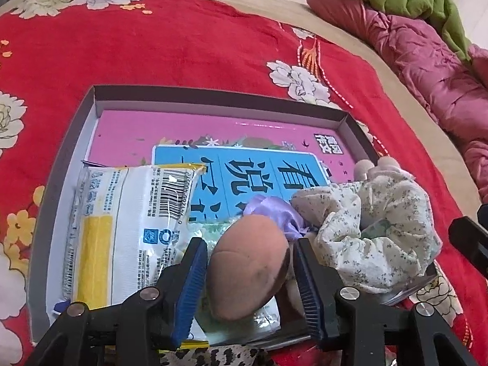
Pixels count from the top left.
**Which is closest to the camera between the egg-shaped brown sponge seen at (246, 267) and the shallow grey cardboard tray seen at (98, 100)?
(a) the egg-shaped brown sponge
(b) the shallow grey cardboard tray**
a

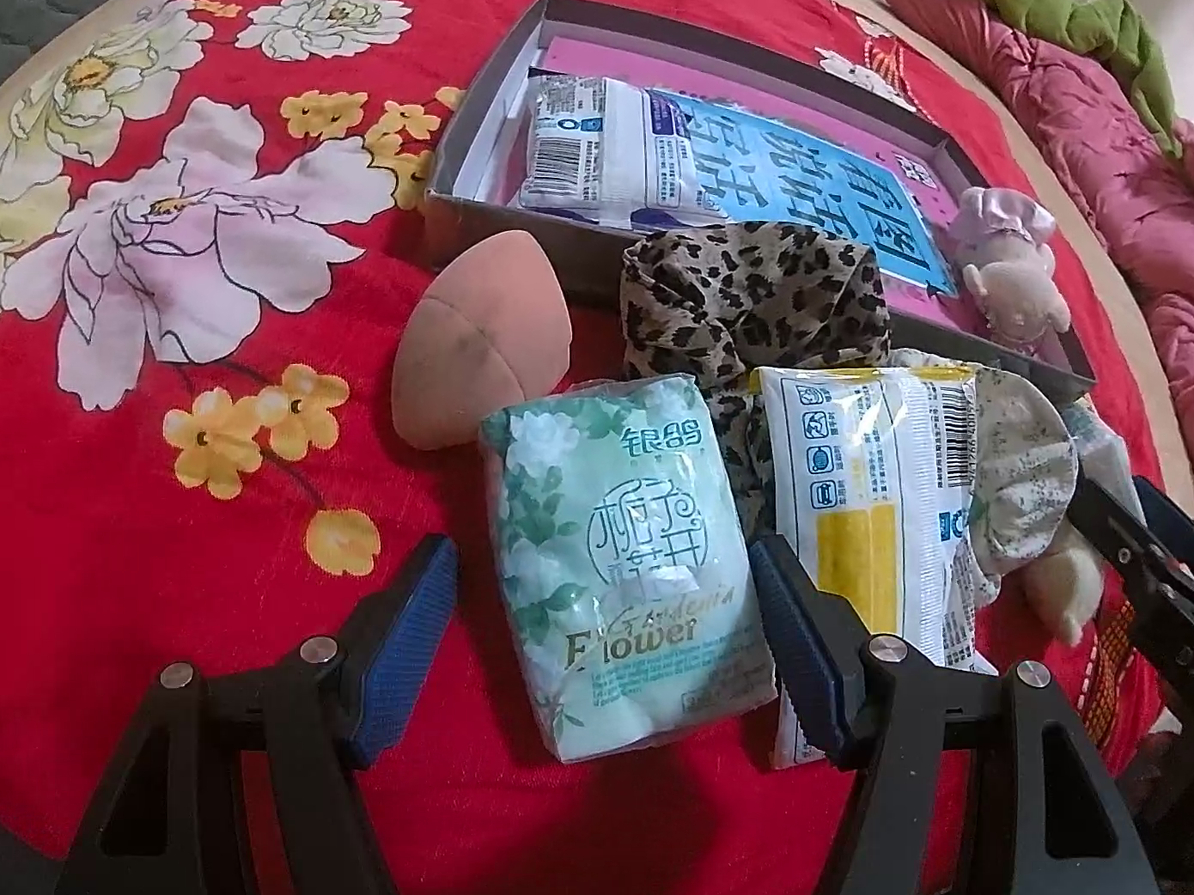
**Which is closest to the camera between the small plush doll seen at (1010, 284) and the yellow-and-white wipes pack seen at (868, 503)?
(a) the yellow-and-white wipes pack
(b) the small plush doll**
a

